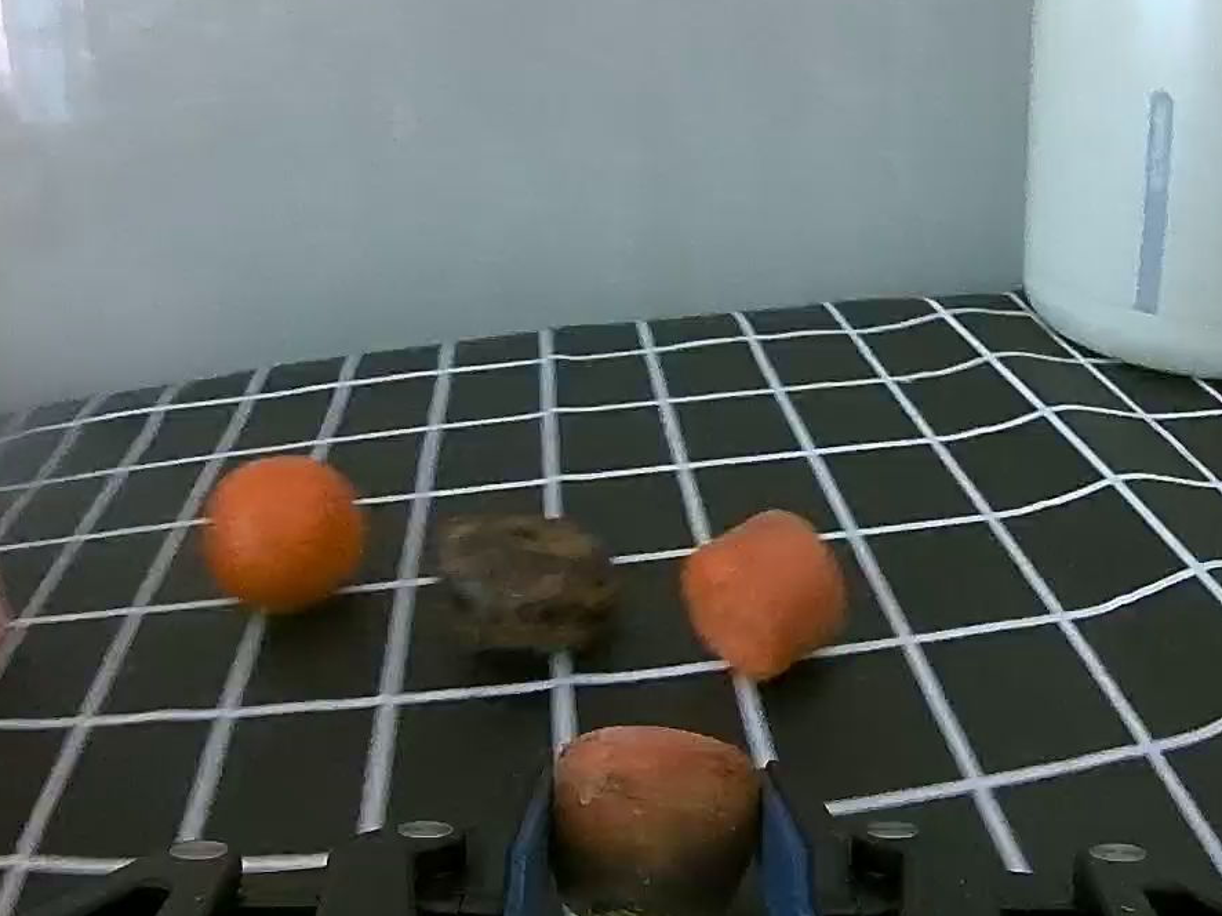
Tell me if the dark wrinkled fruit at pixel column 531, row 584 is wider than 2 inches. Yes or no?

No

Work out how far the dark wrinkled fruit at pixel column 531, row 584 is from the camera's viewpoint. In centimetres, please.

21.4 centimetres

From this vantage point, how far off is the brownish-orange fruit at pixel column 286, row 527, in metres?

0.233 metres

